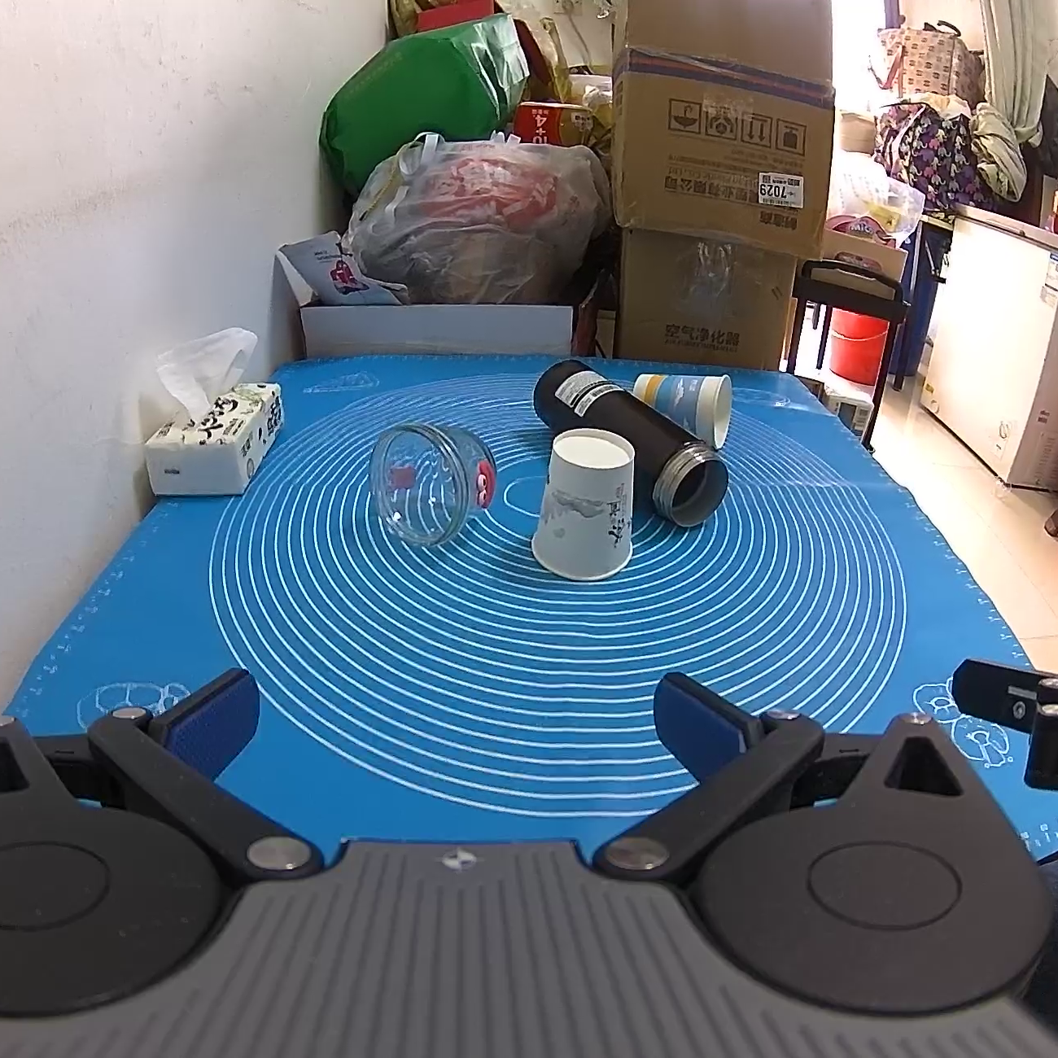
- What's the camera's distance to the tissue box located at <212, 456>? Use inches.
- The tissue box located at <212, 456> sits about 18.1 inches away.
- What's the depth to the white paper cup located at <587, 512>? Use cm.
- Approximately 36.0 centimetres.
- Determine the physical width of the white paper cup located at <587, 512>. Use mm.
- 57 millimetres or so.
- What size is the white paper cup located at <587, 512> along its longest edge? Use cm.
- Best guess, 9.6 centimetres.
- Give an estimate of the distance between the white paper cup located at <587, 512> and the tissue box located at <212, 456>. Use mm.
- It comes to 298 millimetres.
